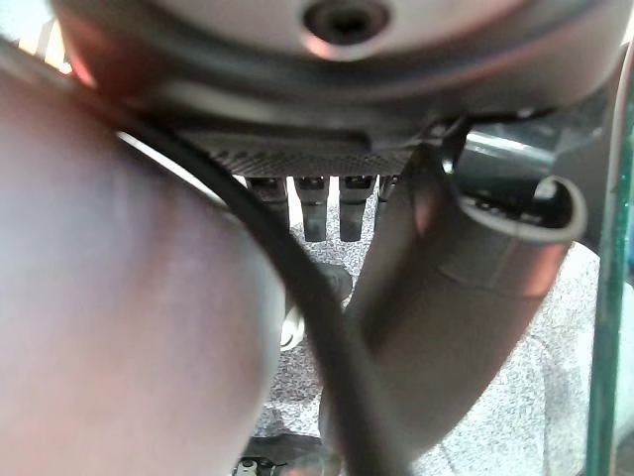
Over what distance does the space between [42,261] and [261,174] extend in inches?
2.04

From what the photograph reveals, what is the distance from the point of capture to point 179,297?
0.252 ft

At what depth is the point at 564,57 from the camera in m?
0.048

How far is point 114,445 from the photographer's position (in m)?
0.064

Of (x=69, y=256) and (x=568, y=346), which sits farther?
(x=568, y=346)

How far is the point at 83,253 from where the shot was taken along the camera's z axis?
0.062m

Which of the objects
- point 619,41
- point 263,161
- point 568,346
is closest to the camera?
point 619,41

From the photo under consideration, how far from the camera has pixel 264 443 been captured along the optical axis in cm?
47.9

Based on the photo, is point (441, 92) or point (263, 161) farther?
point (263, 161)

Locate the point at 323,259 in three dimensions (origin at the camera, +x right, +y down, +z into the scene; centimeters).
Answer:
(-1.5, 1.6, 52.1)

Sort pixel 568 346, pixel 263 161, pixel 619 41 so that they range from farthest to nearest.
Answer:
pixel 568 346 → pixel 263 161 → pixel 619 41

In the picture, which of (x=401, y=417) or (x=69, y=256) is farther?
(x=401, y=417)

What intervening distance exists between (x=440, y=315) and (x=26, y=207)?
0.085 m

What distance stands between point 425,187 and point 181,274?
0.063 meters

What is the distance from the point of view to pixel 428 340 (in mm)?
70

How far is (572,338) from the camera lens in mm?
595

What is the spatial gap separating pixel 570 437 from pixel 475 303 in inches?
30.03

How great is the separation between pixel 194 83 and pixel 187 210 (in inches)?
1.29

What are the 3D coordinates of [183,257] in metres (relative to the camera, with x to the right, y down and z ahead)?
(-0.038, 0.002, 0.077)

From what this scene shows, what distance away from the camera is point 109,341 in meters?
0.065

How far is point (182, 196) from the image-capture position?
0.073 meters

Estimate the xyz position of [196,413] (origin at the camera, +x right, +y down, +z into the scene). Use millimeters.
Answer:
(-36, 43, 79)

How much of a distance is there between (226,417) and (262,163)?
0.073m
